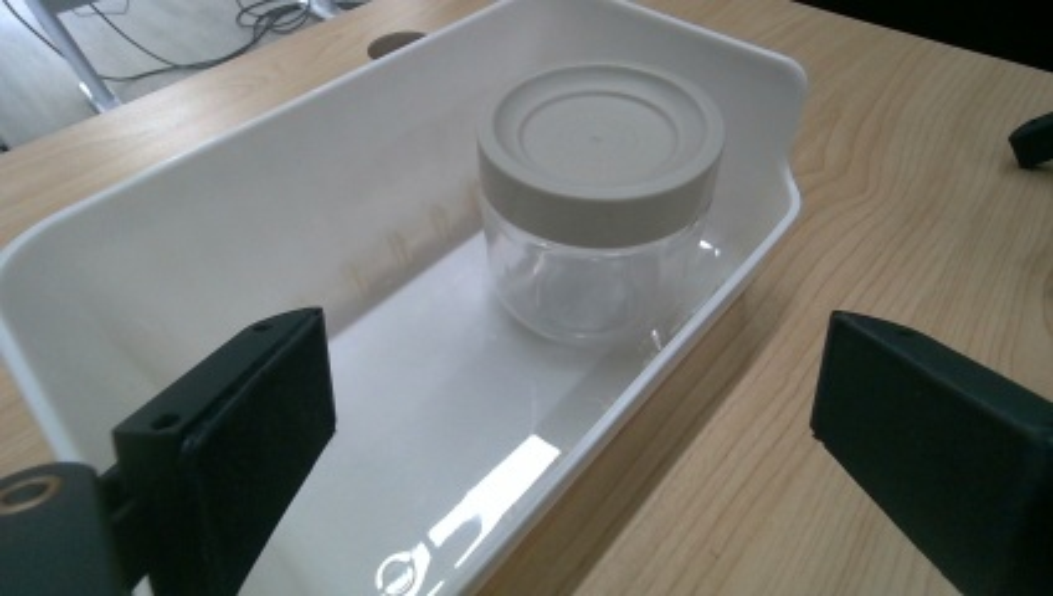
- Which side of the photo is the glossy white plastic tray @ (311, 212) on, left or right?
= left
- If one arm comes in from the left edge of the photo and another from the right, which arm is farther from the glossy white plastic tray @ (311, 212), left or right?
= right
